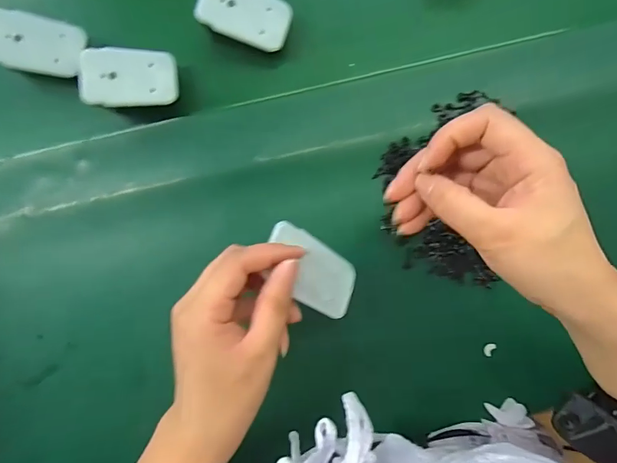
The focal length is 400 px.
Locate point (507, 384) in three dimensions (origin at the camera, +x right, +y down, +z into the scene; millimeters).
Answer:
(158, 121, 321)

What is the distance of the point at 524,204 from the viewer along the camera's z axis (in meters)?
0.204

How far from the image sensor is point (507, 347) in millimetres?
325

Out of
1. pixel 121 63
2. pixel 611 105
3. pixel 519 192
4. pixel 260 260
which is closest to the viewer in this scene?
pixel 519 192

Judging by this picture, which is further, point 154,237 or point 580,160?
point 580,160

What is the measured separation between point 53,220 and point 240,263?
20.2 cm

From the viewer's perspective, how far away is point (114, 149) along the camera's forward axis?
1.093ft

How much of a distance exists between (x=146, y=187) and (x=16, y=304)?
0.459ft

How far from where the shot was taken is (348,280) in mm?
285

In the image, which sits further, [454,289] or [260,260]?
[454,289]

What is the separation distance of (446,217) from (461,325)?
154mm

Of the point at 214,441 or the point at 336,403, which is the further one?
the point at 336,403

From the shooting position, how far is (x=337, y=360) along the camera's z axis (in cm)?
33.6

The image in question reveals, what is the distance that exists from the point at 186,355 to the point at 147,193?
0.552 ft

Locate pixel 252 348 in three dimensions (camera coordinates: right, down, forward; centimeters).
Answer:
(-3.1, 6.4, 22.2)

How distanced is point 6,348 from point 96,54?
9.50 inches

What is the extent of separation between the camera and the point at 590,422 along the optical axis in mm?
238

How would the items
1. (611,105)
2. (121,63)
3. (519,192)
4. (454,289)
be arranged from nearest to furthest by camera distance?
(519,192)
(121,63)
(454,289)
(611,105)

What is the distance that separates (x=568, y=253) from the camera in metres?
0.198

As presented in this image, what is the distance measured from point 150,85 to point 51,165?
104 millimetres

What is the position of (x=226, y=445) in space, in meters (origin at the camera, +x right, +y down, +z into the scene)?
(-0.046, 0.120, 0.226)

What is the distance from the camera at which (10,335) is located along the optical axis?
0.326 m

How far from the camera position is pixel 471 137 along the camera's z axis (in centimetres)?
21.5
